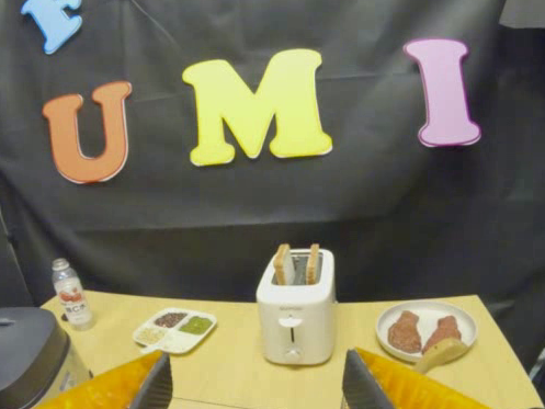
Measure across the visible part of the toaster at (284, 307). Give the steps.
Actual span ≈ 12.3 cm
Edges: (258, 307), (333, 307)
Span in the image = 333 − 258 = 75 px
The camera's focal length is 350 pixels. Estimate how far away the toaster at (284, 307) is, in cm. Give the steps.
Distance from the camera = focal length × actual span / span in the image = 350 × 12.3 / 75 = 57.4 cm
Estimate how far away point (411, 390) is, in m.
0.102
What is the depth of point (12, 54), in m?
0.811
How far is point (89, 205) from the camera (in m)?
0.959
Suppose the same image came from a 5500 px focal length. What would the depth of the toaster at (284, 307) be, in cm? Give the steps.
Distance from the camera = focal length × actual span / span in the image = 5500 × 12.3 / 75 = 902.0 cm
